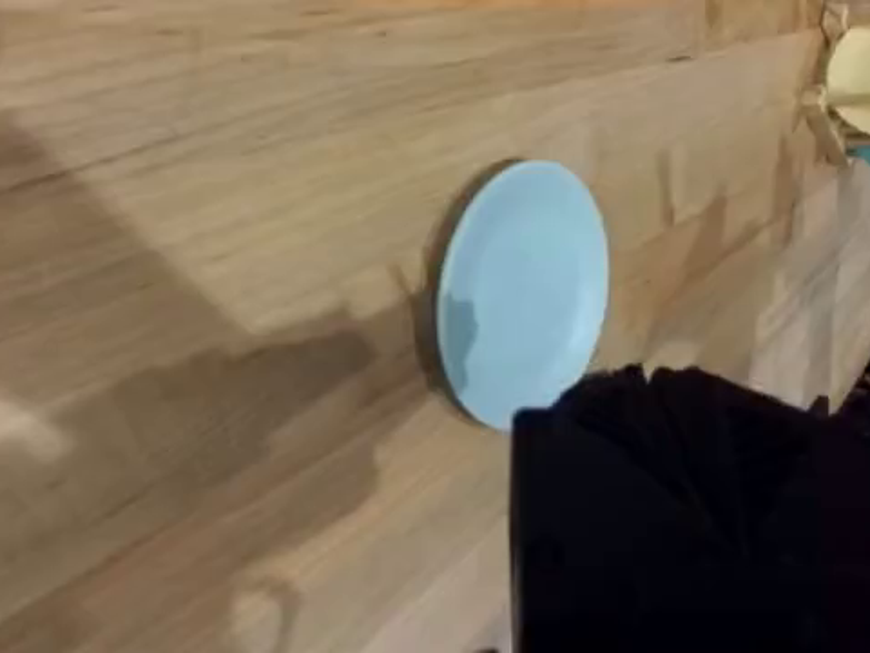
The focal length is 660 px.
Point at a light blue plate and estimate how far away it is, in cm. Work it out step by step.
Position in the image: (524, 269)
Edge pixels: (490, 425), (555, 164)
Span in pixels = √((555 - 490)² + (425 - 164)²) = 269 px
Real span ≈ 11.4 cm
Distance from the camera = focal length · real span / span in pixels = 660 · 11.4 / 269 = 28.0 cm
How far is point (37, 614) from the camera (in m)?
0.161
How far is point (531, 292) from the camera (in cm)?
28.9
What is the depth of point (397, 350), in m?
0.239
